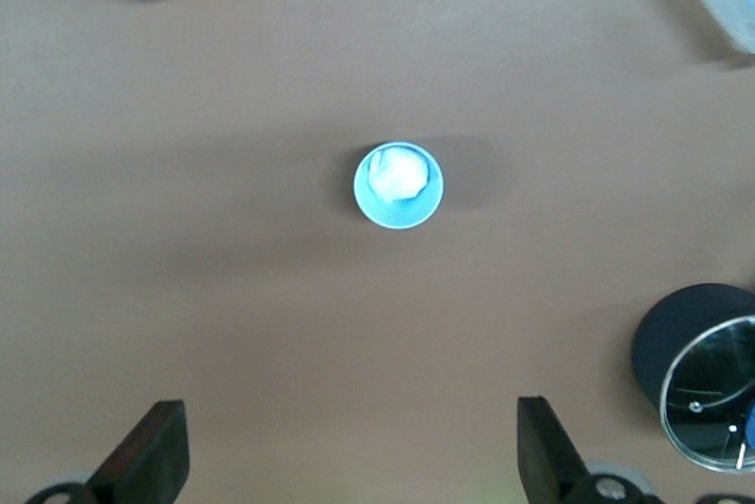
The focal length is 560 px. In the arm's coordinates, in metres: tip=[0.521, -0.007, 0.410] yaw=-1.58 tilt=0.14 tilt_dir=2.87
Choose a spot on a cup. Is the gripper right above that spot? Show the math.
Cup: pixel (398, 177)
Where the gripper would land: (389, 164)
Gap right in the image ~ 0.008 m
Gap up in the image ~ -0.013 m
Image right, in the arm's axes = (cos(yaw), sin(yaw)) = (cos(-1.58), sin(-1.58)) = (-0.009, -1.000)
Image up, in the arm's axes = (-sin(yaw), cos(yaw)) = (1.000, -0.009)
Move = gap right * image right + gap up * image up = 0.008 * (-0.009, -1.000) + (-0.013) * (1.000, -0.009) = (-0.013, -0.008) m
New position = tip + move = (0.521, -0.007) + (-0.013, -0.008) = (0.508, -0.015) m
Length of the move = sqrt((-0.013)**2 + (-0.008)**2) = 0.015 m
Lined up (within 0.02 m)? 0.015 < 0.02, so yes
